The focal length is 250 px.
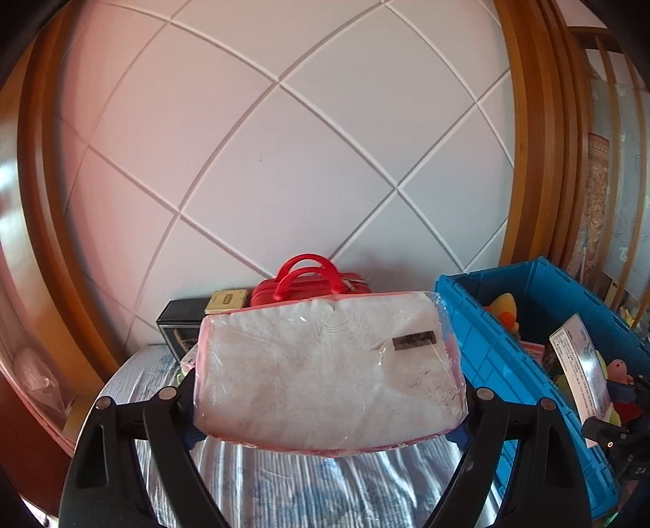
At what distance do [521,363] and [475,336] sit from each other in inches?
4.29

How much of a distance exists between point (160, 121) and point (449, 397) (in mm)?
744

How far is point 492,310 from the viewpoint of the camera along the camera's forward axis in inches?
19.53

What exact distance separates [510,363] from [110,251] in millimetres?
1021

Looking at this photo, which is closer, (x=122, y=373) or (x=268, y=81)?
(x=268, y=81)

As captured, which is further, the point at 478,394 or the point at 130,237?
the point at 130,237

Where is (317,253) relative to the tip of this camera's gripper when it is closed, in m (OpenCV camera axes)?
(-0.018, -0.096, 0.570)

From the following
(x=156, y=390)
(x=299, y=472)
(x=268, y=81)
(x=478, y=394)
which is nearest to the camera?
(x=478, y=394)

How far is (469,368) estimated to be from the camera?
377mm

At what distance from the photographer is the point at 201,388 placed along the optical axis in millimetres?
75

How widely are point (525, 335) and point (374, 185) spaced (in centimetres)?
65.2

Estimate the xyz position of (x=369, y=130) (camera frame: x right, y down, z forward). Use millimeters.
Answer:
(115, -373, 560)

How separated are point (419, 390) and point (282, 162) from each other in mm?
606

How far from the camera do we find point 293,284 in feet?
1.973

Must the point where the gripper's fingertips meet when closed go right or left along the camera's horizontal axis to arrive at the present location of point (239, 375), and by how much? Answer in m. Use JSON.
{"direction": "left", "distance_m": 0.029}

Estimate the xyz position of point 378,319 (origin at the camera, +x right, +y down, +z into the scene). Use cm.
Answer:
(1.9, 1.6, 8.7)

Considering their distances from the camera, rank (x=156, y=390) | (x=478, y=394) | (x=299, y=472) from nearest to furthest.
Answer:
(x=478, y=394), (x=299, y=472), (x=156, y=390)

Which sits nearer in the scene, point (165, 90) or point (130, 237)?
point (165, 90)

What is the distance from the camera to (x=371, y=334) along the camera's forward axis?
8.4cm

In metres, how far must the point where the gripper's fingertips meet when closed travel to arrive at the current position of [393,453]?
0.479

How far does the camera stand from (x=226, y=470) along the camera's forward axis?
0.390 meters

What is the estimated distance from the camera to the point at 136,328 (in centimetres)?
71.4

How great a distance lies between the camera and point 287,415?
2.77 inches

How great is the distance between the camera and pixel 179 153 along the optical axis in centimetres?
50.4

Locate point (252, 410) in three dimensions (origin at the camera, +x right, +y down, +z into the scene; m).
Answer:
(-0.023, 0.044, 0.071)

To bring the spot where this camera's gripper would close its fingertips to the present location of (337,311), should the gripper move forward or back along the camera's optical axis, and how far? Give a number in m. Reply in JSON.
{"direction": "back", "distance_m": 0.041}

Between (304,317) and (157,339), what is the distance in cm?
92.4
